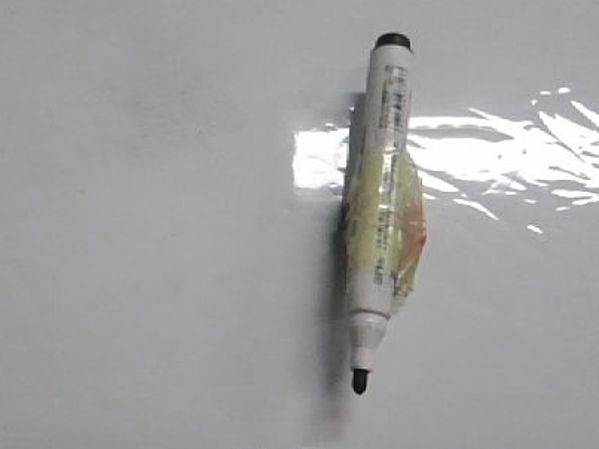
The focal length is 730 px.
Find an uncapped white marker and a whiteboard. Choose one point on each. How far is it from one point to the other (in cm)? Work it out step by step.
Uncapped white marker: at (381, 210), depth ≈ 24.9 cm
Whiteboard: at (27, 268), depth ≈ 27.0 cm
Difference across the image ≈ 12.9 cm
Depth difference = 27.0 - 24.9 = 2.1 cm
Total distance = √(difference across the image² + depth difference²) = √(12.9² + 2.1²) = 13.1 cm
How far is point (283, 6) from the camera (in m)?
0.31
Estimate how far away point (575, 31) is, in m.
0.31
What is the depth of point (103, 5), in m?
0.30
